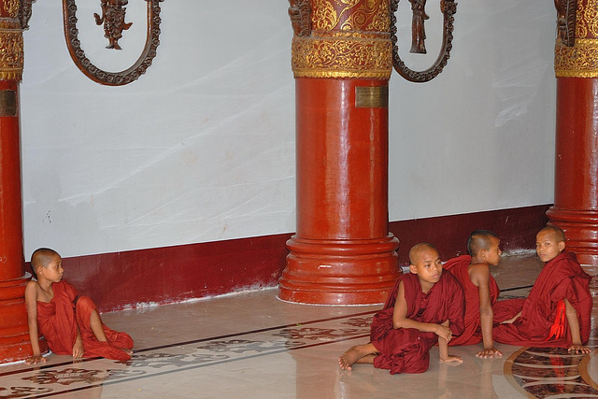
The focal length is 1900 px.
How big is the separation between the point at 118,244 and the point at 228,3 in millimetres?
2019

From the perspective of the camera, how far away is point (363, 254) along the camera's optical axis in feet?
44.3

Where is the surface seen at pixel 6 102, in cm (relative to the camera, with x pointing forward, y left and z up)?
(1047, 162, 54)

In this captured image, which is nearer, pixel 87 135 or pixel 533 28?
pixel 87 135

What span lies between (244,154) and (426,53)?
8.88 feet

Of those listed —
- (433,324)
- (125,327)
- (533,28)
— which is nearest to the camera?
(433,324)

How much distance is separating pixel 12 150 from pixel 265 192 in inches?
155

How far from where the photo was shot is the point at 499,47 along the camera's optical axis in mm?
17149

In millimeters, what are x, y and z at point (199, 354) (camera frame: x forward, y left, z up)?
(10713, 562, -876)

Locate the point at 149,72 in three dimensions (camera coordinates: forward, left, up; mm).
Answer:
(12915, 1014, 865)

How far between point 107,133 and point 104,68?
1.48 ft

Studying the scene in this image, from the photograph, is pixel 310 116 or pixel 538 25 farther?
pixel 538 25

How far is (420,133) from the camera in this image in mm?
16105

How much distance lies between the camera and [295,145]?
14.1 meters

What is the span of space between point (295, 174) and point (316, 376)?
450 centimetres

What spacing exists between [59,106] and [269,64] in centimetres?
245

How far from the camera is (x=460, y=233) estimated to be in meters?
16.8

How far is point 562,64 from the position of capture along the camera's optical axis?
16.7 m

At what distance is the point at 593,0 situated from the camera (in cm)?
1612

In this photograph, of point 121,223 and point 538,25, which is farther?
point 538,25

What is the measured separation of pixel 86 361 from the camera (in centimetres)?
1047

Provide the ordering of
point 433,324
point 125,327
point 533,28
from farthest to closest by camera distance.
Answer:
point 533,28 > point 125,327 > point 433,324

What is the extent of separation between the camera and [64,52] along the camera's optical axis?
12.1 m
